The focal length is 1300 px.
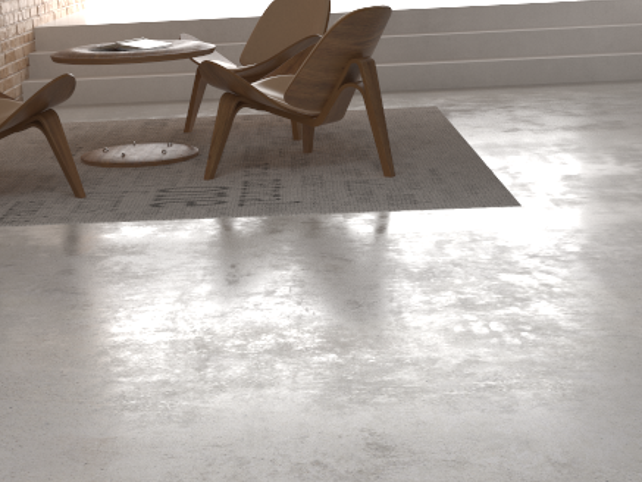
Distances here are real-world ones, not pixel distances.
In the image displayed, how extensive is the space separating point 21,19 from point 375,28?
3962 mm

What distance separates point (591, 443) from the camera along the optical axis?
109 inches

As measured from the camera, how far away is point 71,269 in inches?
172

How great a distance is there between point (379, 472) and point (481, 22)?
7.13 meters

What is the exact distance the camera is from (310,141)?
6473 mm

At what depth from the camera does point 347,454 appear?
2.74 metres

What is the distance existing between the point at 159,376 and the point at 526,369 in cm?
91

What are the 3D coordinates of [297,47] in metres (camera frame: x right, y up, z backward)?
(-0.13, 1.02, -6.84)

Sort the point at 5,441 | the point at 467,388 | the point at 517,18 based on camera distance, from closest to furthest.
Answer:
1. the point at 5,441
2. the point at 467,388
3. the point at 517,18

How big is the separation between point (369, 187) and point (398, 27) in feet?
13.3

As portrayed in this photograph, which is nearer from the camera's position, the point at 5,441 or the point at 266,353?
the point at 5,441

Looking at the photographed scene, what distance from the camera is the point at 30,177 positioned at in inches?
242

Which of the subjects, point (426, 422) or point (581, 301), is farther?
point (581, 301)

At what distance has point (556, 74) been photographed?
8925 millimetres

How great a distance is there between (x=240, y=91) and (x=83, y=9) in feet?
20.5

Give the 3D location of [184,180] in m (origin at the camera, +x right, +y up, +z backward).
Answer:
(-0.62, 0.28, -5.91)

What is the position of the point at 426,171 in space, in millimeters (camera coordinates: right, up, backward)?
(471, 314, -5899)

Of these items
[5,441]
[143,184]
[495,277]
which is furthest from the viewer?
[143,184]

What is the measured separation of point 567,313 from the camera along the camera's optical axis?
3.69m

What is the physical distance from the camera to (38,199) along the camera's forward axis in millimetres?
5594

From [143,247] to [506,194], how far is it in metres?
1.56

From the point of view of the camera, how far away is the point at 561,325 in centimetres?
359

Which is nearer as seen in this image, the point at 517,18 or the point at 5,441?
the point at 5,441
